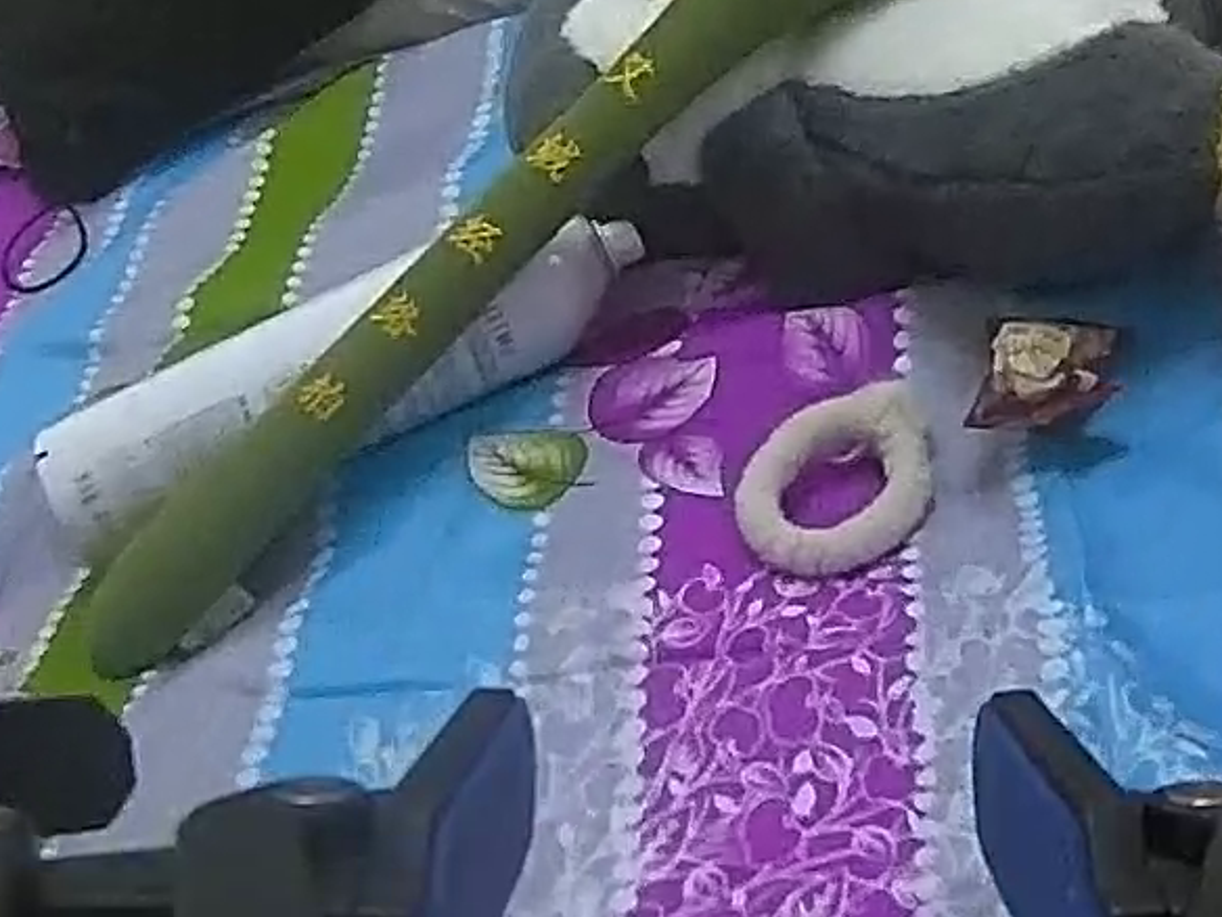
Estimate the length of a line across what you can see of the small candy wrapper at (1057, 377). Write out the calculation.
Real size ≈ 4.0 cm
Endpoints: (986, 371), (1111, 382)
Size in pixels = √((1111 - 986)² + (382 - 371)²) = 125 px
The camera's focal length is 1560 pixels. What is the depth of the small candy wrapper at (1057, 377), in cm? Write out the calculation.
Depth = focal length × real size / size in pixels = 1560 × 4.0 / 125 = 49.9 cm
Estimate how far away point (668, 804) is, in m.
0.404
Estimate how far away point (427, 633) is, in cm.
47.2
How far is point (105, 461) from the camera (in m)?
0.510
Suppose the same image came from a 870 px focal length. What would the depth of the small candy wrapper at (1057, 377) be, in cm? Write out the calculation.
Depth = focal length × real size / size in pixels = 870 × 4.0 / 125 = 27.8 cm
